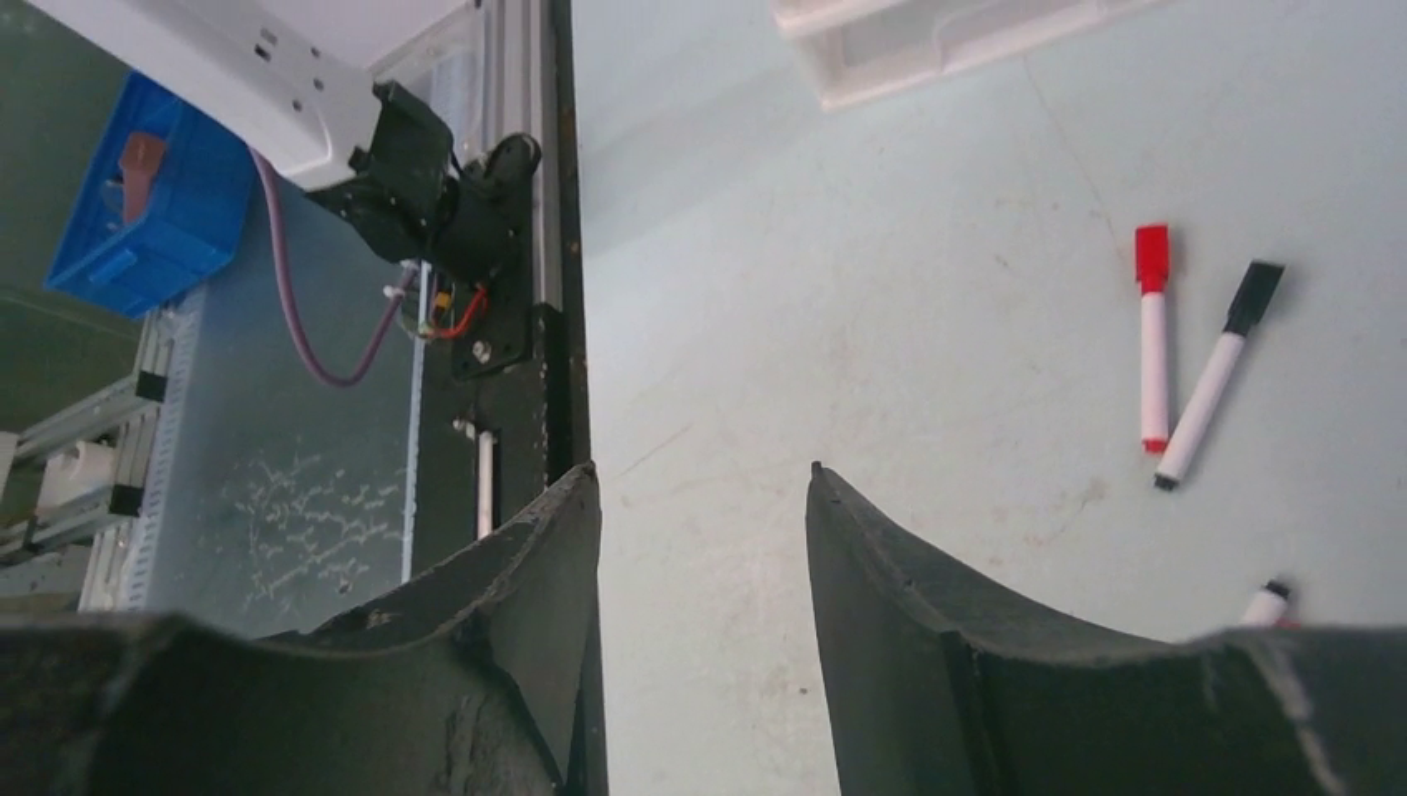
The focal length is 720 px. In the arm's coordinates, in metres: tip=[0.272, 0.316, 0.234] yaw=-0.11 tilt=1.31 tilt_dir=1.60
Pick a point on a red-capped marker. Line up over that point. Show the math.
Red-capped marker: pixel (1150, 239)
Spot straight below the gripper: (927, 590)
Gap right in the picture ≈ 0.121 m
Gap up in the picture ≈ 0.145 m
Picture right, in the arm's axes = (cos(yaw), sin(yaw)) = (cos(-0.11), sin(-0.11)) = (0.994, -0.110)
Picture up, in the arm's axes = (-sin(yaw), cos(yaw)) = (0.110, 0.994)
Move = gap right · picture right + gap up · picture up = 0.121 · (0.994, -0.110) + 0.145 · (0.110, 0.994) = (0.136, 0.131) m
New position = tip + move = (0.272, 0.316) + (0.136, 0.131) = (0.408, 0.447) m
Distance to move = √(0.136² + 0.131²) = 0.189 m
Lined up to begin with (within 0.02 m)? 0.189 ≥ 0.02, so no
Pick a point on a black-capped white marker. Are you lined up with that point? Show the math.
Black-capped white marker: pixel (1263, 274)
Spot straight below the gripper: (927, 590)
Gap right in the picture ≈ 0.156 m
Gap up in the picture ≈ 0.117 m
Picture right, in the arm's axes = (cos(yaw), sin(yaw)) = (cos(-0.11), sin(-0.11)) = (0.994, -0.110)
Picture up, in the arm's axes = (-sin(yaw), cos(yaw)) = (0.110, 0.994)
Move = gap right · picture right + gap up · picture up = 0.156 · (0.994, -0.110) + 0.117 · (0.110, 0.994) = (0.168, 0.099) m
New position = tip + move = (0.272, 0.316) + (0.168, 0.099) = (0.440, 0.415) m
Distance to move = √(0.168² + 0.099²) = 0.195 m
Lined up (within 0.02 m)? 0.195 ≥ 0.02, so no
